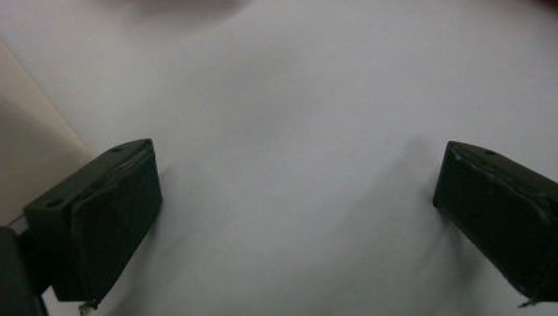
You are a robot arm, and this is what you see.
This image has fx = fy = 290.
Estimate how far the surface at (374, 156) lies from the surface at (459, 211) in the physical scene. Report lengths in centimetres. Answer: approximately 3.5 centimetres
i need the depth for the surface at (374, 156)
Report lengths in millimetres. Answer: approximately 106 millimetres
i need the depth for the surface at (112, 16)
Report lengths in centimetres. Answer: approximately 13.0 centimetres
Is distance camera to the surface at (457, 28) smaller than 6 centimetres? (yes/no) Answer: no
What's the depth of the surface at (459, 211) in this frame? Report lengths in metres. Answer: approximately 0.079 metres
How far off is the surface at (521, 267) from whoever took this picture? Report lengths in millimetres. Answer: approximately 60 millimetres
